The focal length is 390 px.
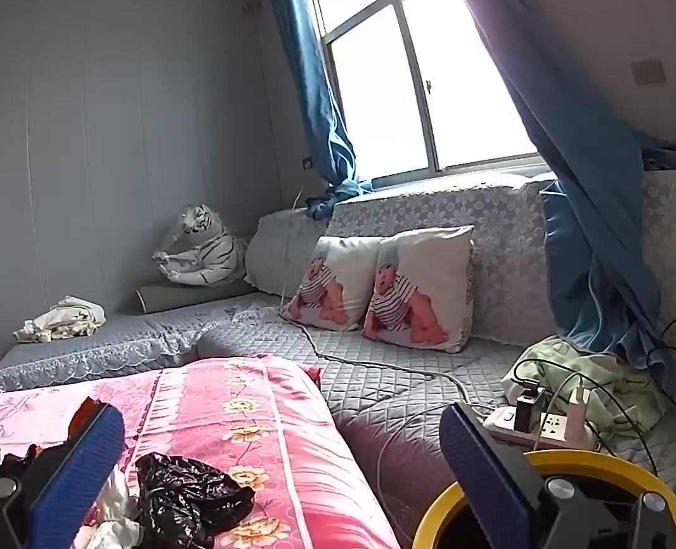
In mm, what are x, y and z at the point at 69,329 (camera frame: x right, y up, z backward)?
(-1348, -268, -1621)

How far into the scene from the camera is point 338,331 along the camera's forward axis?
1.378 m

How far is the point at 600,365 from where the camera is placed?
1.964 ft

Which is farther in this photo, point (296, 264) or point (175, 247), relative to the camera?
point (175, 247)

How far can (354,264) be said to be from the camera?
147.2 centimetres

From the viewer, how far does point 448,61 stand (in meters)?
1.707

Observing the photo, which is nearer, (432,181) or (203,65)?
(432,181)

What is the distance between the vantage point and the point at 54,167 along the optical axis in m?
1.934

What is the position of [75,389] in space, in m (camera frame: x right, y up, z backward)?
(-0.481, -0.212, -0.580)

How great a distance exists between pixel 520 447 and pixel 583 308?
1.368 ft

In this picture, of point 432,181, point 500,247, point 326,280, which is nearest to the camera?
point 500,247

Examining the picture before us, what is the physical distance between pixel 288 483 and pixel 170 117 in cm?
266.9

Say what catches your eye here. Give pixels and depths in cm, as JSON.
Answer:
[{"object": "black bag", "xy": [182, 504], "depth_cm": 24.8}, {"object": "grey quilted sofa", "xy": [411, 390], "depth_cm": 82.7}, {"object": "power strip", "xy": [555, 427], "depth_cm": 52.5}]

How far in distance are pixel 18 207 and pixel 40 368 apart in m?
1.301

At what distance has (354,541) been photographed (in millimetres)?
260

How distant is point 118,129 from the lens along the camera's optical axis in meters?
2.177

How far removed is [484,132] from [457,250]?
88.1 cm

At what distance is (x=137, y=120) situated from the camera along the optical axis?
7.382 feet
